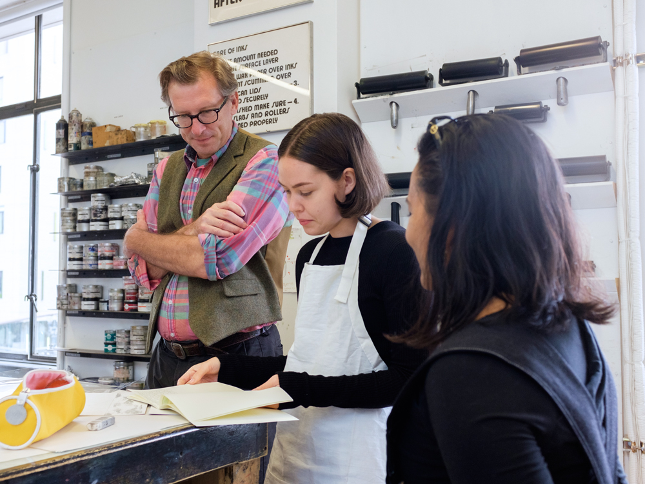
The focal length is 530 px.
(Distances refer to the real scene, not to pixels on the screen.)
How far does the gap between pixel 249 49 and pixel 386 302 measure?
6.63 ft

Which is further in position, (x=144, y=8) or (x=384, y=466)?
(x=144, y=8)

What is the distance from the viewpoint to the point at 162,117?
11.8 feet

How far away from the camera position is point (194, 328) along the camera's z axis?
144 centimetres

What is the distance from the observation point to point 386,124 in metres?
2.63

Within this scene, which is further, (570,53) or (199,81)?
(570,53)

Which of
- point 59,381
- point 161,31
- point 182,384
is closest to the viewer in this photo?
point 59,381

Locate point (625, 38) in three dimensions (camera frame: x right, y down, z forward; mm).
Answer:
(1237, -829, 2145)

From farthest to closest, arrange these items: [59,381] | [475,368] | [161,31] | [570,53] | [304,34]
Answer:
1. [161,31]
2. [304,34]
3. [570,53]
4. [59,381]
5. [475,368]

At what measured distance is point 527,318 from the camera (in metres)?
0.60

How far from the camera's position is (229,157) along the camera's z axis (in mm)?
1670

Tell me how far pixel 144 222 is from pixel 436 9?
70.5 inches

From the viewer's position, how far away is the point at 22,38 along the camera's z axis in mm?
4926

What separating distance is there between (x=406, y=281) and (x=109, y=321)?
3114mm

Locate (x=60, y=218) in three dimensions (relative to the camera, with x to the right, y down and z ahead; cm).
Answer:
(-188, -17, 378)

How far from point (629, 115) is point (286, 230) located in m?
1.48

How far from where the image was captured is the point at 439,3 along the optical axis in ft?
8.43

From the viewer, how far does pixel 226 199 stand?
160 centimetres

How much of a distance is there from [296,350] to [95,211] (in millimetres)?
2755

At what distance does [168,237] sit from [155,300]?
0.65ft

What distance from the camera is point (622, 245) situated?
2080mm

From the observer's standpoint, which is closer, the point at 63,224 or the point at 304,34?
the point at 304,34

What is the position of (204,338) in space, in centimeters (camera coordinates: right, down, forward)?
(-32, 26, 142)
